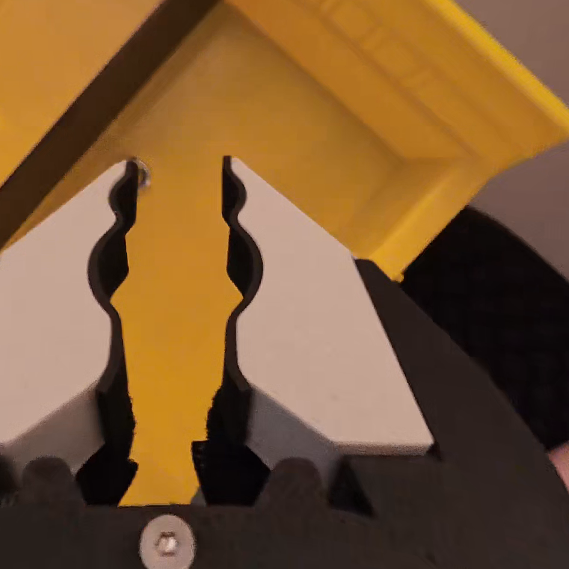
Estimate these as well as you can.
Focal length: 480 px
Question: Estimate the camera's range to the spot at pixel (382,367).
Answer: roughly 0.081 meters

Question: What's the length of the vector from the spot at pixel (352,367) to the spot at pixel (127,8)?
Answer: roughly 0.231 meters

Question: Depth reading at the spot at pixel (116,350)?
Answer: roughly 0.075 meters

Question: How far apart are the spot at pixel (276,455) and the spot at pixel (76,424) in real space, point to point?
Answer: roughly 0.030 meters

